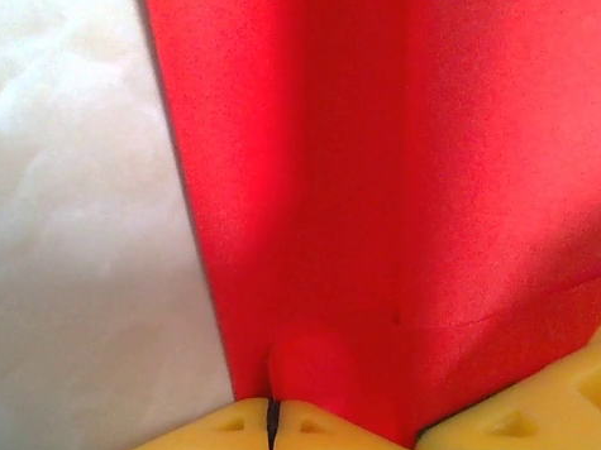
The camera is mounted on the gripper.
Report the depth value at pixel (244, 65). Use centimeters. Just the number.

6.8

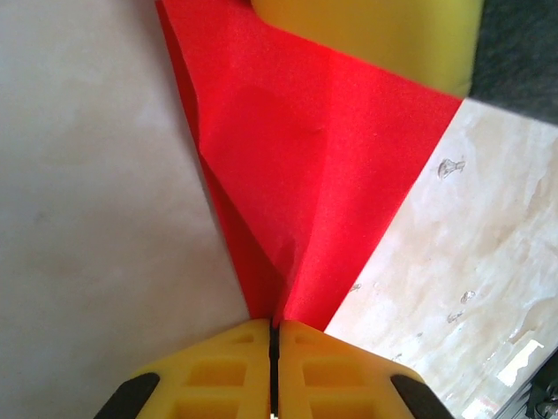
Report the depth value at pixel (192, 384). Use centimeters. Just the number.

6.5

